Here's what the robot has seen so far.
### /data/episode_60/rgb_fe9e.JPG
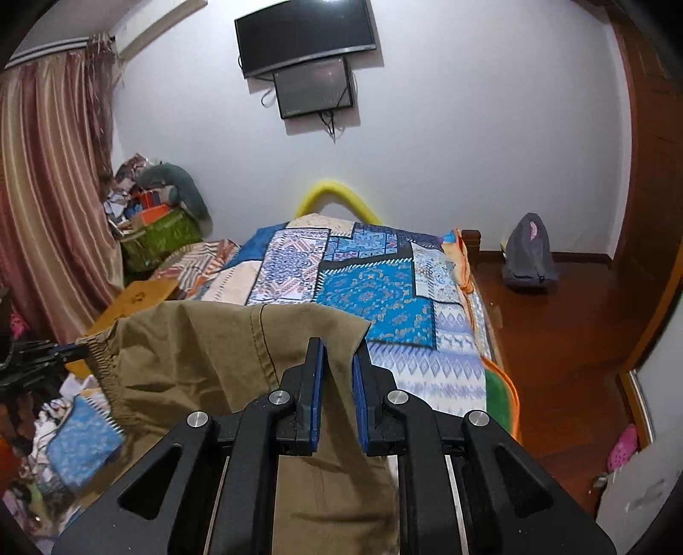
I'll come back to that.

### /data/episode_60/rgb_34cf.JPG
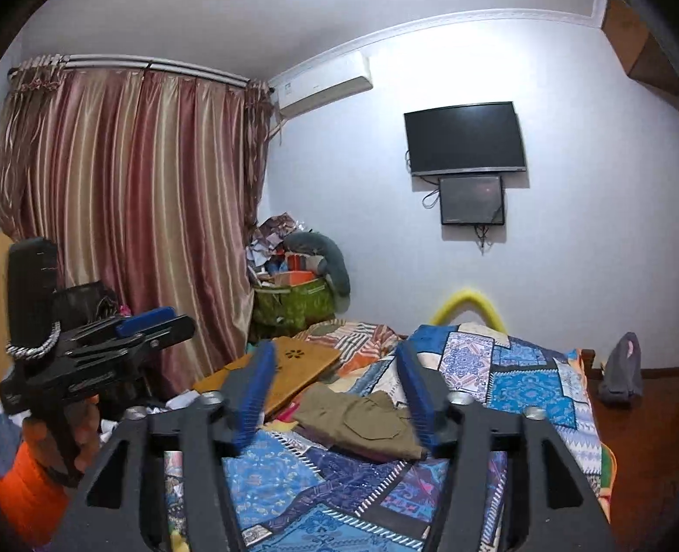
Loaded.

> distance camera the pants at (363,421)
From the lens, the pants at (363,421) are about 50.3 cm away.
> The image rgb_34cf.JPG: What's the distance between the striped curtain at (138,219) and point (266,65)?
Straight-line distance, the striped curtain at (138,219) to point (266,65): 170.2 cm.
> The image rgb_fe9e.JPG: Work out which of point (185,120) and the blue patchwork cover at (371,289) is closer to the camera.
Of point (185,120) and the blue patchwork cover at (371,289), nearest the camera position is the blue patchwork cover at (371,289).
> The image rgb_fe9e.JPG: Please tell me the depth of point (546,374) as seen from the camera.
From the lens, point (546,374) is about 78.8 cm away.
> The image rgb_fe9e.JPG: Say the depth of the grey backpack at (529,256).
The camera's distance to the grey backpack at (529,256) comes out to 110.3 cm.
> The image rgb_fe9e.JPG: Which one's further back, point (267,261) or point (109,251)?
For point (267,261) versus point (109,251), the deeper object is point (109,251).
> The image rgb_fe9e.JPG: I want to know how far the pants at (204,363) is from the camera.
The range from the camera to the pants at (204,363) is 15.0 cm.
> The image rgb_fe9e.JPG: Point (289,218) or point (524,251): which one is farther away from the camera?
Of point (289,218) and point (524,251), the more remote from the camera is point (289,218).
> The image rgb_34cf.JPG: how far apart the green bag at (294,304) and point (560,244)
The direct distance between the green bag at (294,304) and point (560,244) works out to 173.5 cm.
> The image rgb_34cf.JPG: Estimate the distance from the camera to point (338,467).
The photo places point (338,467) at a depth of 41.6 cm.
